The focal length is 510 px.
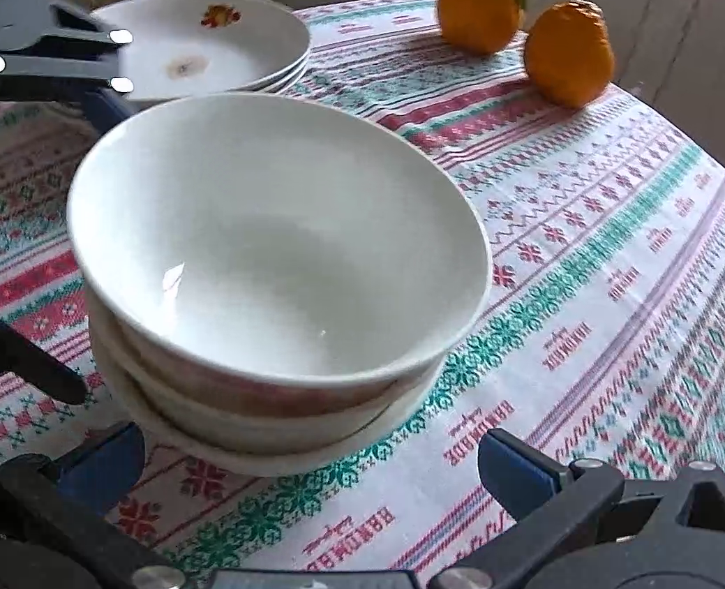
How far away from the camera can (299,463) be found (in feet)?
0.426

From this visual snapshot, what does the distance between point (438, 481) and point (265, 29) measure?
1.034 feet

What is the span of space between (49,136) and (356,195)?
0.236m

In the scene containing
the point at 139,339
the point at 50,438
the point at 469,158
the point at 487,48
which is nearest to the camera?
the point at 139,339

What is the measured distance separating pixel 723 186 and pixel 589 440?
33.8cm

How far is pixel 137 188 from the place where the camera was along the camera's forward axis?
0.409ft

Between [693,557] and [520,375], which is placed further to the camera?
[520,375]

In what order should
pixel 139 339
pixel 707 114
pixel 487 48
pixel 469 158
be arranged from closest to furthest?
pixel 139 339 → pixel 469 158 → pixel 487 48 → pixel 707 114

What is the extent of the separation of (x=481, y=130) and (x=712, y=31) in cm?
77.3

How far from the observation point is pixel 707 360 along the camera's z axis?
248mm

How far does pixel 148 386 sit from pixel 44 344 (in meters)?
0.115

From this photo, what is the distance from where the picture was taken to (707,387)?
0.770ft

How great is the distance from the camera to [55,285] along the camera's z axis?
20.6 cm

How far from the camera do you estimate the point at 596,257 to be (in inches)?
11.06

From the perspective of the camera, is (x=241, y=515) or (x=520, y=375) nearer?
(x=241, y=515)

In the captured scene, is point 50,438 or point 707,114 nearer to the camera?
point 50,438

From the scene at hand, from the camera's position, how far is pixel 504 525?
0.175 m

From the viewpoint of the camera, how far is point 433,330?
13.2cm

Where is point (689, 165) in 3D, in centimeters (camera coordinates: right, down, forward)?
(29.9, -11.8, 39.4)

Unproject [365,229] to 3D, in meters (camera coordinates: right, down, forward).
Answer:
(0.001, -0.020, 0.158)

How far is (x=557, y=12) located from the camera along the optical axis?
352 mm

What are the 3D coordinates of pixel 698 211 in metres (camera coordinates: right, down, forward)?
(0.268, -0.066, 0.346)

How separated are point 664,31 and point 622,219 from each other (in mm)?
771
